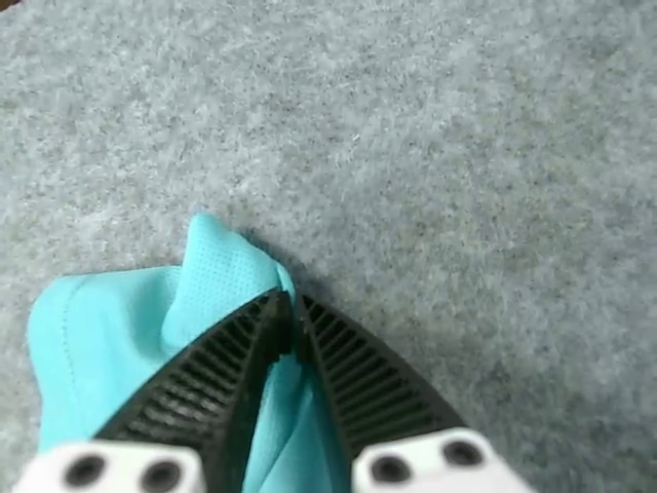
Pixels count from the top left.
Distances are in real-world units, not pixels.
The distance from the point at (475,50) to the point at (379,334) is 0.09 metres.
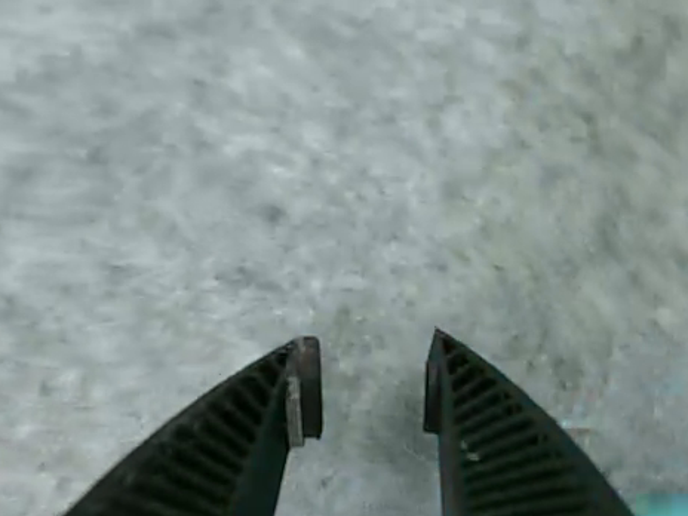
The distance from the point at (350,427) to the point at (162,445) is 0.06 metres.
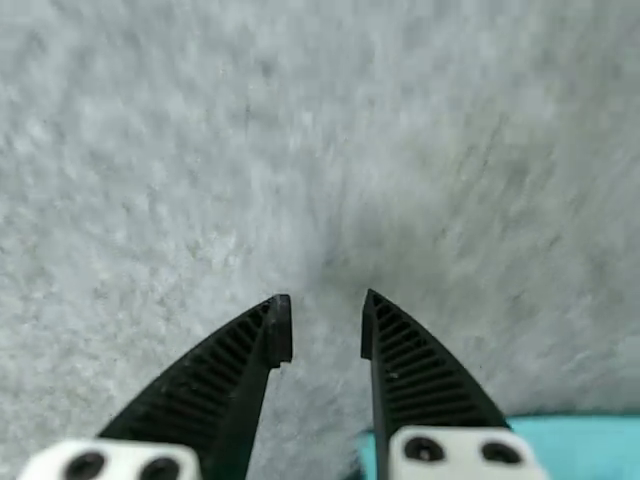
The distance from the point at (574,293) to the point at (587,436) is 0.06 metres.
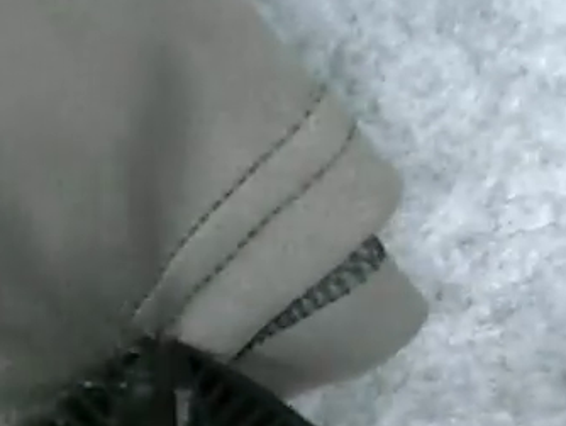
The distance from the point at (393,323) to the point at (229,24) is 0.05 metres.
